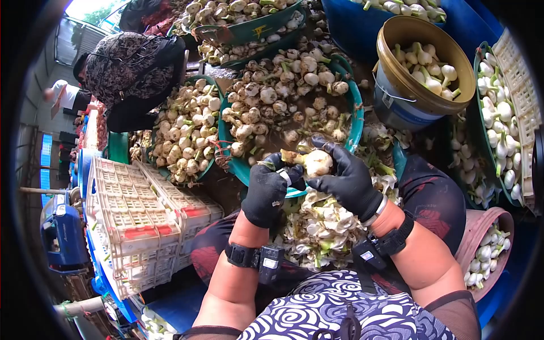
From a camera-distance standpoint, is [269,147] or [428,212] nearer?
[428,212]

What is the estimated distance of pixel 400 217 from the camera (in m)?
0.21

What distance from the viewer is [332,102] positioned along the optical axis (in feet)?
1.93

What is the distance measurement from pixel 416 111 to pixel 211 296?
0.67 m

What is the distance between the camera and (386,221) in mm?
209

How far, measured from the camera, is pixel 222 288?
0.755 feet

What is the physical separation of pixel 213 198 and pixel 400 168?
92.0cm

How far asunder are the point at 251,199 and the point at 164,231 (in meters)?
0.43

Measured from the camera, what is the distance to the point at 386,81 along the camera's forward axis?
40.2 cm

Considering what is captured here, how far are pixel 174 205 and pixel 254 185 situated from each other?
0.50 m

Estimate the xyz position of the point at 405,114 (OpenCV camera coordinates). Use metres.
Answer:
(0.405, -0.178, 0.444)

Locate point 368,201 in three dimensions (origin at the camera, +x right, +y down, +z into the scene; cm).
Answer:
(12.2, 4.6, 22.0)

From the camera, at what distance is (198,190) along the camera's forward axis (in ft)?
2.73

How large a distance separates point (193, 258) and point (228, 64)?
0.78m

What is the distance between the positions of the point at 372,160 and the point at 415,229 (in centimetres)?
47.4

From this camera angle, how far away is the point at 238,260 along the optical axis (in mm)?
247

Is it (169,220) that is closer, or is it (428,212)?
(428,212)

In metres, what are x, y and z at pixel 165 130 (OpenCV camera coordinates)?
(-0.554, -0.185, 0.689)

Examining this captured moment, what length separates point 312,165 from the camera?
275mm

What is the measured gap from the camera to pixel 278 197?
25.8cm
